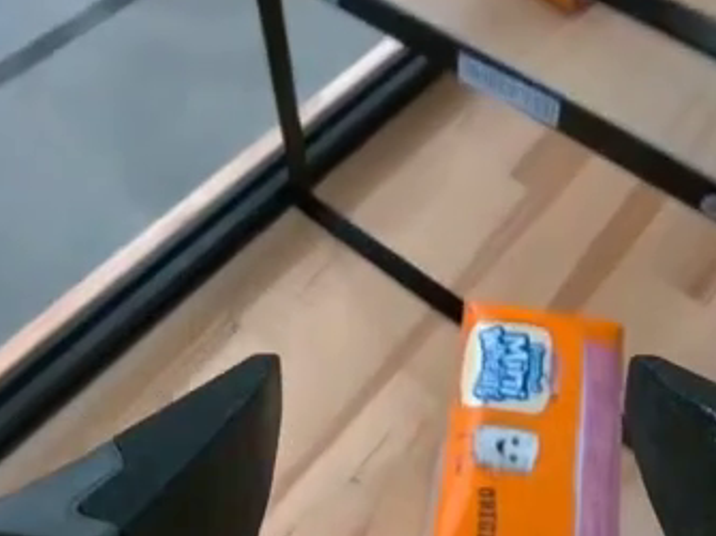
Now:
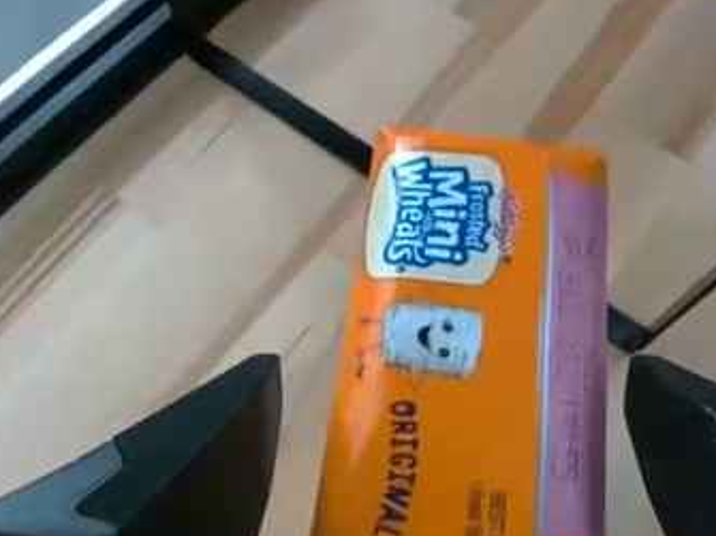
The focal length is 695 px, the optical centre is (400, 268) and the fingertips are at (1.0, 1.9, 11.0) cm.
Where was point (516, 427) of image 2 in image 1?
[560, 508]
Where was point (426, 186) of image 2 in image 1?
[501, 346]
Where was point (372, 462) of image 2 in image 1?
[467, 527]
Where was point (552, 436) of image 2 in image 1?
[583, 515]
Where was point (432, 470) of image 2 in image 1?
[505, 534]
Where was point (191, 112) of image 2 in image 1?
[299, 252]
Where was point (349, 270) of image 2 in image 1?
[426, 390]
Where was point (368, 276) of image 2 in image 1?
[463, 405]
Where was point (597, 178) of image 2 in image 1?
[615, 343]
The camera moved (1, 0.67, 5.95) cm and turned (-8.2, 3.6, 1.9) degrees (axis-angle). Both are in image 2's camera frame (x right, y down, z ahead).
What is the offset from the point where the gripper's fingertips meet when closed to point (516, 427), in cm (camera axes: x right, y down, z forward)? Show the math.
Match in image 1: (560, 508)
Lens distortion: small
Corrected for the turn = (560, 508) rotated by (8.2, -3.6, -1.9) degrees = (515, 395)
Disparity in y = 395 - 427 = -32 px
Pixels from centre = 395 - 268 = 127 px
Depth = (focal length * move down - pixels from centre * move ahead) / disparity = (695 * 0.67 - 127 * 5.95) / (-32) = (465.65 - 755.65) / (-32) = -290 / (-32) = 9.1 cm
Right of the camera = (x - centre x) * depth / focal length = (516 - 400) * 9.1 / 695 = 1.5 cm
Down from the camera = (y - centre y) * depth / focal length = (427 - 268) * 9.1 / 695 = 2.1 cm
Offset = (right, down, depth) - fingertips = (1.5, 2.1, 9.1) - (1.0, 1.9, 11.0) = (0.5, 0.2, -1.9) cm
Between the fingers? yes
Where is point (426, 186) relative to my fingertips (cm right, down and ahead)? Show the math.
Match in image 1: (501, 346)
Lens distortion: small
Corrected for the turn = (501, 346) rotated by (8.2, -3.6, -1.9) degrees = (457, 243)
Disparity in y = 243 - 186 = 57 px
Pixels from centre = 243 - 268 = -25 px
Depth = (focal length * move down - pixels from centre * move ahead) / disparity = (695 * 0.67 - (-25) * 5.95) / 57 = (465.65 - (-148.75)) / 57 = 614.4 / 57 = 10.8 cm
Right of the camera = (x - centre x) * depth / focal length = (426 - 400) * 10.8 / 695 = 0.4 cm
Down from the camera = (y - centre y) * depth / focal length = (186 - 268) * 10.8 / 695 = -1.3 cm
Offset = (right, down, depth) - fingertips = (0.4, -1.3, 10.8) - (1.0, 1.9, 11.0) = (-0.6, -3.2, -0.2) cm
Between the fingers? no
